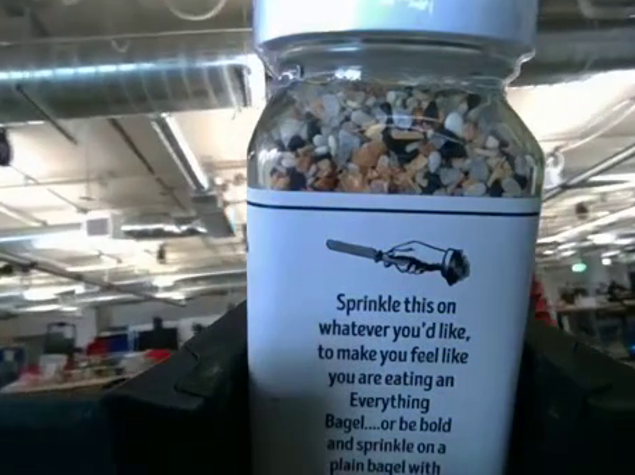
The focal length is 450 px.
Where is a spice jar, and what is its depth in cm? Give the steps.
Location: (397, 157)
Edge pixels: (248, 225), (537, 225)
Apparent size = 537 - 248 = 289 px
Real size ≈ 3.9 cm
Depth = focal length · real size / apparent size = 450 · 3.9 / 289 = 6.1 cm
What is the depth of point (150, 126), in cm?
325.8
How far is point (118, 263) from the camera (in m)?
4.478
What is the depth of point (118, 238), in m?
4.407
